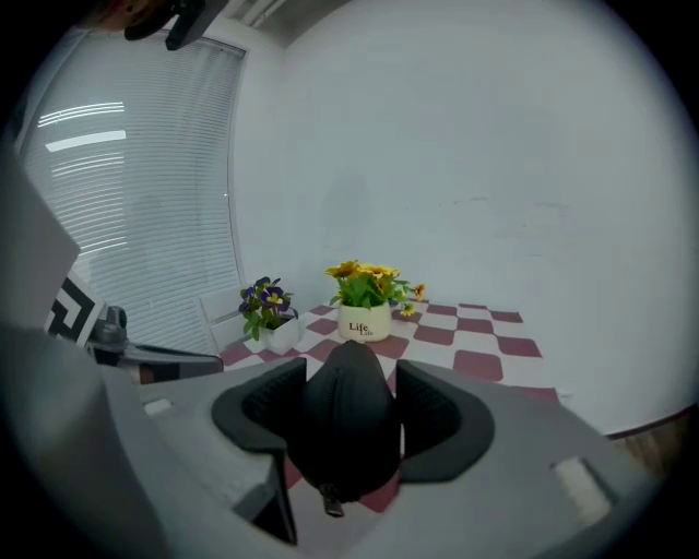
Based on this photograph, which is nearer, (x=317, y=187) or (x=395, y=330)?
(x=395, y=330)

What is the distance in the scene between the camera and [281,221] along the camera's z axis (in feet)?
2.728

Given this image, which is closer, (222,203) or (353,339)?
(353,339)

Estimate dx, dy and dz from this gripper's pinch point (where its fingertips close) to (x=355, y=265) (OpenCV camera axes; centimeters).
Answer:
(1.7, -8.1, 24.6)

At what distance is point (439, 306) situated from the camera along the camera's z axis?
45.1 cm

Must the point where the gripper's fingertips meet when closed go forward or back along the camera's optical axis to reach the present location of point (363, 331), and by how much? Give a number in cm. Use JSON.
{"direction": "forward", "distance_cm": 21.8}

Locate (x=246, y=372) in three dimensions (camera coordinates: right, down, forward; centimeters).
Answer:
(-5.5, 4.9, 7.1)

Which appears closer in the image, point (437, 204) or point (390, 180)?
point (437, 204)

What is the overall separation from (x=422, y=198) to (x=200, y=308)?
36.53 inches

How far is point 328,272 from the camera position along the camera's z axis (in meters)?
0.375

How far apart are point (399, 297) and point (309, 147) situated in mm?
768

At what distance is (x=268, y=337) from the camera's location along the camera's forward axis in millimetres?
295

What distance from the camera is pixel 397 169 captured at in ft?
1.560

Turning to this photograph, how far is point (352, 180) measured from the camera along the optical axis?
22.52 inches

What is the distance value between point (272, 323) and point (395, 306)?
0.351 meters

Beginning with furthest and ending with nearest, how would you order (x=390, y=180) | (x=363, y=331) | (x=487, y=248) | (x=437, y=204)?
1. (x=390, y=180)
2. (x=437, y=204)
3. (x=487, y=248)
4. (x=363, y=331)

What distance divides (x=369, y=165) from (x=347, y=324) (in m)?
0.539

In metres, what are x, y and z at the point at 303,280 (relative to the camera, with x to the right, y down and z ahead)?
(-0.255, 0.006, 0.864)

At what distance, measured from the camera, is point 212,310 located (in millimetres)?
566

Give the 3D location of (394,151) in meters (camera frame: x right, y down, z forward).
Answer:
(0.147, -0.426, 0.460)

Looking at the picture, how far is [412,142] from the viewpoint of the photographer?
1.386 ft

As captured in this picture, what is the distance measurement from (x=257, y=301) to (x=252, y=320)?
0.035 metres

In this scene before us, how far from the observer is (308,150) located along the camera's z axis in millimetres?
639

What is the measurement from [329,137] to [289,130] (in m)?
0.310

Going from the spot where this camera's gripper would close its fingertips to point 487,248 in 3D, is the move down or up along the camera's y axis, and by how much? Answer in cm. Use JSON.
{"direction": "up", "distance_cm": 14.0}

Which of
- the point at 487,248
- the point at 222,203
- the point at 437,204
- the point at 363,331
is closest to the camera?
the point at 363,331

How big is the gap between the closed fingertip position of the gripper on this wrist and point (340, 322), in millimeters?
252
